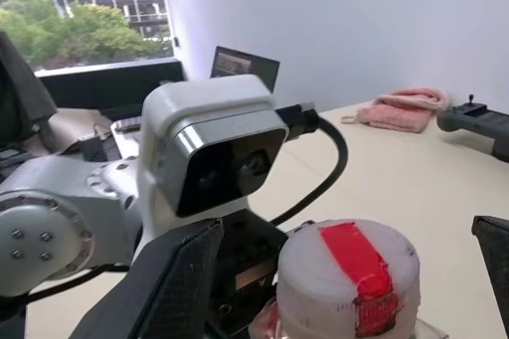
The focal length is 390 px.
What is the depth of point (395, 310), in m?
0.090
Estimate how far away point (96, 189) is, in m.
0.202
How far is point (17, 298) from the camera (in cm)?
21.3
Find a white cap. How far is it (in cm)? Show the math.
Position in the image: (341, 320)
Endpoints: (277, 290), (419, 290)
Size in pixels = 419 - 277 = 142 px
Real size ~ 3.4 cm
Distance from the camera = focal length * real size / size in pixels = 390 * 3.4 / 142 = 9.3 cm
